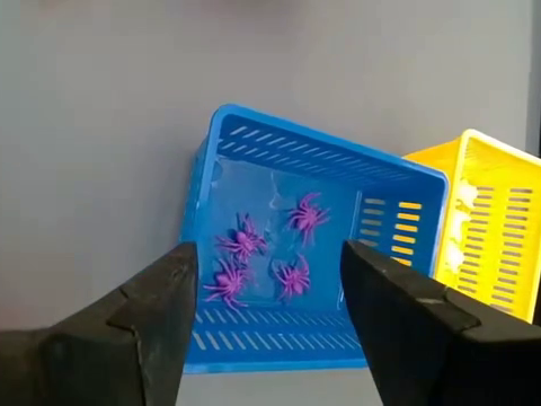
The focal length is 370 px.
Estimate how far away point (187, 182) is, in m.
0.206
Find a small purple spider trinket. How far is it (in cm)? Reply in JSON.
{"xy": [293, 274], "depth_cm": 23.3}
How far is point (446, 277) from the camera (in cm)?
29.5
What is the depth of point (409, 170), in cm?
20.5
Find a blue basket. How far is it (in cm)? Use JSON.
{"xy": [267, 161], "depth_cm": 21.4}
